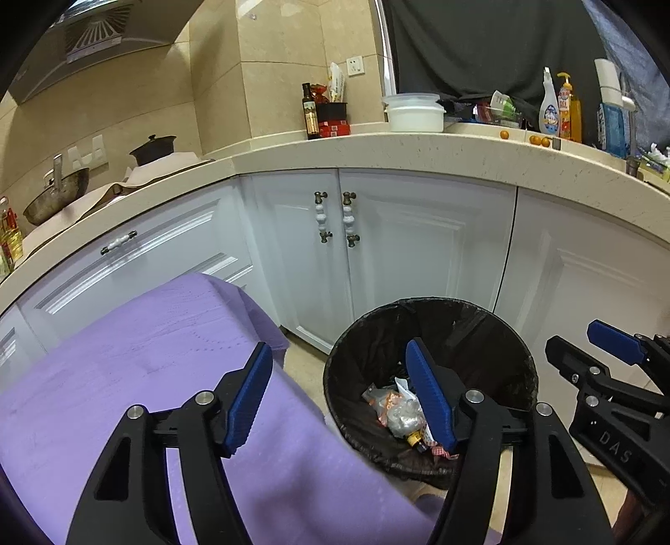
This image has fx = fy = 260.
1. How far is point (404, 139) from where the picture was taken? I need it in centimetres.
34.0 cm.
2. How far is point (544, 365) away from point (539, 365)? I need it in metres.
About 0.012 m, straight-line.
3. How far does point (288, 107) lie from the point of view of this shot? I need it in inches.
It's about 32.4 in away.
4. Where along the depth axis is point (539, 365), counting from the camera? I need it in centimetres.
That's 37.2 cm.
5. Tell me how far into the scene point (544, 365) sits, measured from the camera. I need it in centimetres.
36.3 cm or so.
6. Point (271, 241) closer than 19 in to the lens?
no
